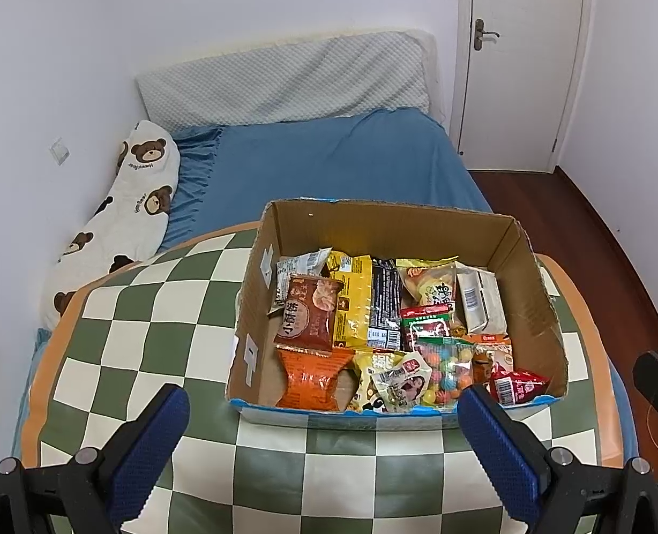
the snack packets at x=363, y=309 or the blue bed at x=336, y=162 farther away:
blue bed
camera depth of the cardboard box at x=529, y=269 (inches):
14.2
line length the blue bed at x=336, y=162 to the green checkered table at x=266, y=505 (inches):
47.2
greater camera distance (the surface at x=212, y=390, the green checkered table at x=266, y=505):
surface at x=212, y=390
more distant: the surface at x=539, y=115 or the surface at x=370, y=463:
surface at x=539, y=115
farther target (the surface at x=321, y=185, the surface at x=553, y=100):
surface at x=553, y=100
